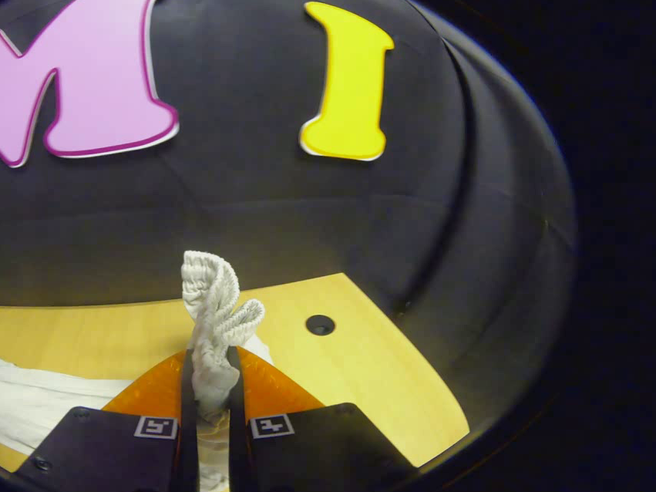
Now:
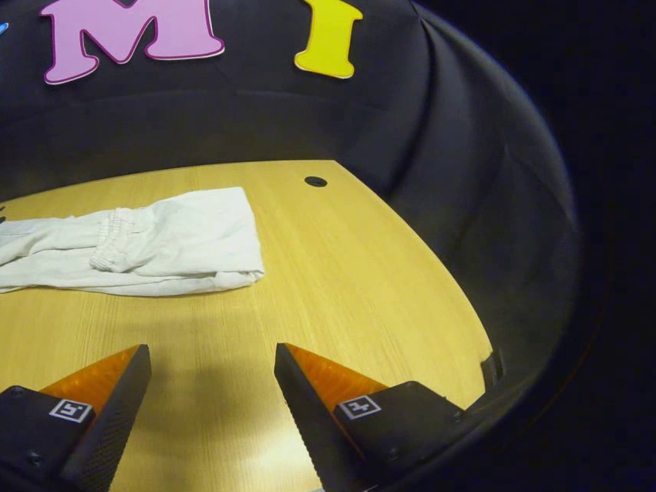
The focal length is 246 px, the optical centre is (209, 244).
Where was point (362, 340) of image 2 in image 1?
out of view
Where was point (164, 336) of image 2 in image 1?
out of view
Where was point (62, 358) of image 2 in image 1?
out of view
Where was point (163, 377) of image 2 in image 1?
out of view
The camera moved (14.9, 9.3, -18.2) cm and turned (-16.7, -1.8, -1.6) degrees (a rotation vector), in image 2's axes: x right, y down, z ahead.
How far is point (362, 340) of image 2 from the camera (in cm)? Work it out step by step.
In image 1: out of view, so can't triangulate
Depth by eye: about 23.9 cm
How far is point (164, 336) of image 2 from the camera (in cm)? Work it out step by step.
In image 1: out of view, so can't triangulate
Depth by eye: about 27.3 cm
